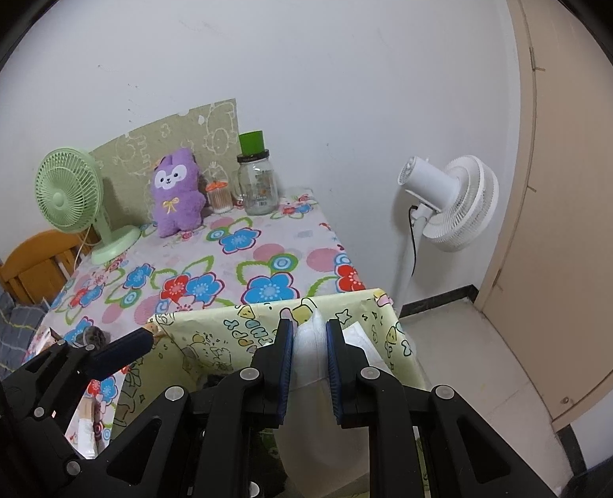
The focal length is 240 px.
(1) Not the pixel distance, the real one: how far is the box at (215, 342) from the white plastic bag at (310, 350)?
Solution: Approx. 11.2 centimetres.
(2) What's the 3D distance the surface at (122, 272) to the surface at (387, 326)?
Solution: Approx. 52.2 centimetres.
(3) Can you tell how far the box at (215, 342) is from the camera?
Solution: Approx. 18.0 centimetres.
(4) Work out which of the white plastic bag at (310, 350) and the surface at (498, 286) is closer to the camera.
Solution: The white plastic bag at (310, 350).
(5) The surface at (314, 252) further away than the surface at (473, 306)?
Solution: Nope.
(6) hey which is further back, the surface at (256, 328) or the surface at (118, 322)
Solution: The surface at (118, 322).
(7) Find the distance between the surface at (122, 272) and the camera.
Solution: Approx. 41.3 centimetres.
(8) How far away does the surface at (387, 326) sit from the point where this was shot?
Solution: Approx. 15.1 centimetres.
